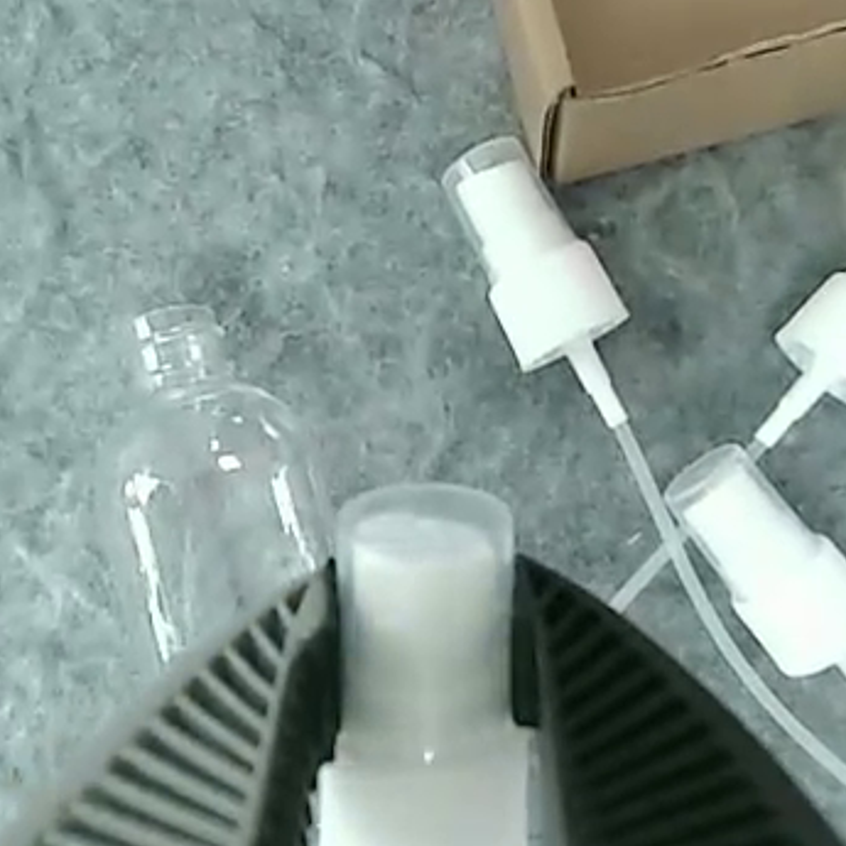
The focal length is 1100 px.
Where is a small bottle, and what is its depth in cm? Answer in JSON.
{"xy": [212, 474], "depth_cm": 22.0}
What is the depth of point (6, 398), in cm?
22.5
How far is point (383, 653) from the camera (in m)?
0.123
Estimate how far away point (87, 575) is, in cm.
22.2
